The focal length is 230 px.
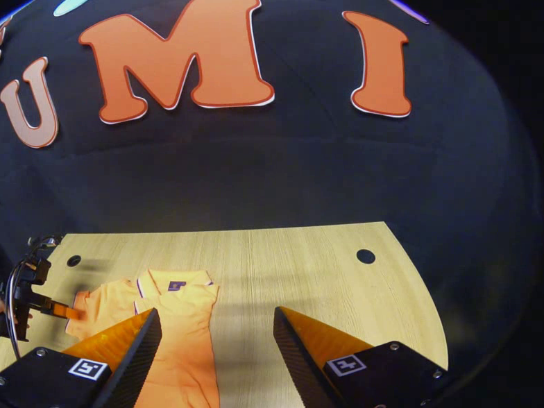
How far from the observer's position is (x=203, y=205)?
551mm

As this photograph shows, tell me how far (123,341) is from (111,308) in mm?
409

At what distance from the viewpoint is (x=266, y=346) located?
1.063 ft

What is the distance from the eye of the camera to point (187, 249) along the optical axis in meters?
0.55

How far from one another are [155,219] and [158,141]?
0.904 feet

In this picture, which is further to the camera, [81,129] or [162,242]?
[162,242]

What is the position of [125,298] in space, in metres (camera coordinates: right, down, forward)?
(-0.307, 0.235, 0.369)

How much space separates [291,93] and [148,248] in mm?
562

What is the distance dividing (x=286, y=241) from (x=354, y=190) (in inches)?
9.26

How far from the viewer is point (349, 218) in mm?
632

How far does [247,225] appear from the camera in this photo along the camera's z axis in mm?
619

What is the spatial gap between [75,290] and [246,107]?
0.63 meters

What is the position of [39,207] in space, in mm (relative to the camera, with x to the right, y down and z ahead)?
(-729, -10, 424)

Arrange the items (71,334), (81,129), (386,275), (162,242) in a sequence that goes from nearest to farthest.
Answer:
(71,334) → (81,129) → (386,275) → (162,242)

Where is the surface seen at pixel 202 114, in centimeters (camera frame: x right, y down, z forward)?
(-12.0, -19.7, 38.3)

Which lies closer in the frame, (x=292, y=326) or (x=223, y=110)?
(x=292, y=326)

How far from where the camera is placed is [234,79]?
1.113 ft

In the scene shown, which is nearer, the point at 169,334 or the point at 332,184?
the point at 169,334

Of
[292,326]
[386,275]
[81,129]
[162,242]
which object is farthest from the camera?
[162,242]

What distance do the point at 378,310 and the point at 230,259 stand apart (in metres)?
0.39

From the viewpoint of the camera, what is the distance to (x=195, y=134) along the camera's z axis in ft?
1.35

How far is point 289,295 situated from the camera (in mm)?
436

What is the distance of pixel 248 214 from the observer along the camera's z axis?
1.939 feet
